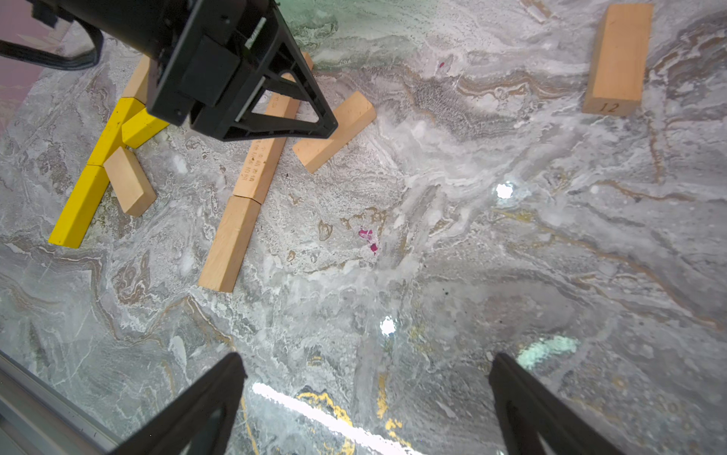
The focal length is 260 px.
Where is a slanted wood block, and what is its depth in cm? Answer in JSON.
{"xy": [354, 114], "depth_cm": 21.6}
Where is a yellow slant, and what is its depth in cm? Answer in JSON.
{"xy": [77, 215], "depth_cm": 28.6}
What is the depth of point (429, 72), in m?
0.224
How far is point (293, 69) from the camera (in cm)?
14.1
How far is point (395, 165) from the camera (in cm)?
20.7
